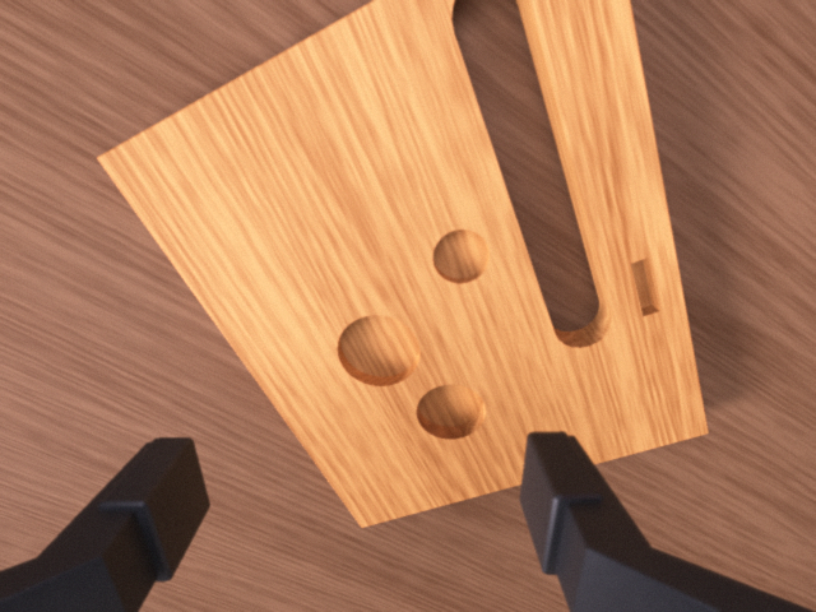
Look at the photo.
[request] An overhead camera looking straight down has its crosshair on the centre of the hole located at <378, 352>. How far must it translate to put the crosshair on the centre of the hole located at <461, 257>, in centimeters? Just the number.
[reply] 5.0
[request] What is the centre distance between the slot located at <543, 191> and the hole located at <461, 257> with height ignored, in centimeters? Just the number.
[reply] 3.4
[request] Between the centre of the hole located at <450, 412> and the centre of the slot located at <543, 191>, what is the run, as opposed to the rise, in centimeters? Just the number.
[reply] 9.5
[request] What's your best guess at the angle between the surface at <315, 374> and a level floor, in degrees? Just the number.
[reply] 0
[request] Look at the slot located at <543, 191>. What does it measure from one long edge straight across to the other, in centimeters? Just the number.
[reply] 2.1
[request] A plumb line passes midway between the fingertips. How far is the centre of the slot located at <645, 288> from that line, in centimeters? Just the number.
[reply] 9.3
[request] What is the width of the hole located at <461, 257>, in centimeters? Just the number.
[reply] 2.0
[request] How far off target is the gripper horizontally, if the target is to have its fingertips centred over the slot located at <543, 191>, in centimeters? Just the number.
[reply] 7.1
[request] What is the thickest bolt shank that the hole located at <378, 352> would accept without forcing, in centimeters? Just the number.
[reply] 3.3
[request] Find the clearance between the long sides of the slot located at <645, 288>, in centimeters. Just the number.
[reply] 0.6
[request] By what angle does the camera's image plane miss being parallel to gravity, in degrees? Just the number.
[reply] 65
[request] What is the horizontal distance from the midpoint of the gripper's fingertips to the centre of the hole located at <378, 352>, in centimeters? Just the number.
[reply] 1.4
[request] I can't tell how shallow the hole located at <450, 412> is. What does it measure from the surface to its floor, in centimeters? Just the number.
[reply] 0.8
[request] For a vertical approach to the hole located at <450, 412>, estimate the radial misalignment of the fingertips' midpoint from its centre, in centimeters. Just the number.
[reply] 5.0
